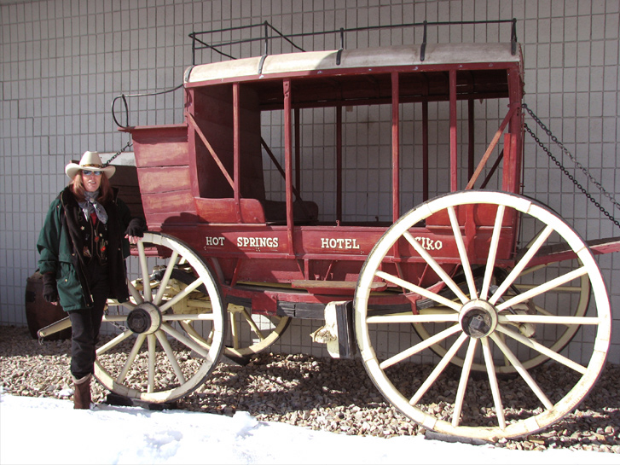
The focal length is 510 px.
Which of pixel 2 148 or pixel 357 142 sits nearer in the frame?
pixel 357 142

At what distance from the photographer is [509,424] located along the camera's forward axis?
113 inches

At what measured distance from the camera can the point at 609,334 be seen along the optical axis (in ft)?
8.59

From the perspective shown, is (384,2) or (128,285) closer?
(128,285)

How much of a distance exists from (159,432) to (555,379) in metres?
2.93

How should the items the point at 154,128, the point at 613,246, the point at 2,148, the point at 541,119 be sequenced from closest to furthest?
the point at 613,246
the point at 154,128
the point at 541,119
the point at 2,148

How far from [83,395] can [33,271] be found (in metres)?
2.78

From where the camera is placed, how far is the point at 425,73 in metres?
3.59

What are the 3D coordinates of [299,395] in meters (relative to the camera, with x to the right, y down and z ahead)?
(-0.07, 1.18, 3.74)

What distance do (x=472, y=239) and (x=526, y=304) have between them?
25.2 inches

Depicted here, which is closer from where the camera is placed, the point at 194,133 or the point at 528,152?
the point at 194,133

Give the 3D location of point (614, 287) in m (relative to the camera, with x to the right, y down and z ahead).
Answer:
(2.42, 0.43, 4.08)

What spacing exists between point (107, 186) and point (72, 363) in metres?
1.17

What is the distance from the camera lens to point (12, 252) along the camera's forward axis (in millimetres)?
5672

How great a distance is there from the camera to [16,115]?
5.59 metres

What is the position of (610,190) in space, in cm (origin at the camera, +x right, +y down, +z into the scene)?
(237, -33, 407)

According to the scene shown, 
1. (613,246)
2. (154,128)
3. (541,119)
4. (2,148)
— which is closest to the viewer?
(613,246)

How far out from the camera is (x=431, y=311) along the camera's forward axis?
11.5 ft

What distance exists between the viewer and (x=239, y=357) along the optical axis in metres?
4.34

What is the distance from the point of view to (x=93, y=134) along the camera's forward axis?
5344 mm

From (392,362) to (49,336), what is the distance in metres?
3.74

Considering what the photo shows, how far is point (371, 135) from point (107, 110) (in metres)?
2.76

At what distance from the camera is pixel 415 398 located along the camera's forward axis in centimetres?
296
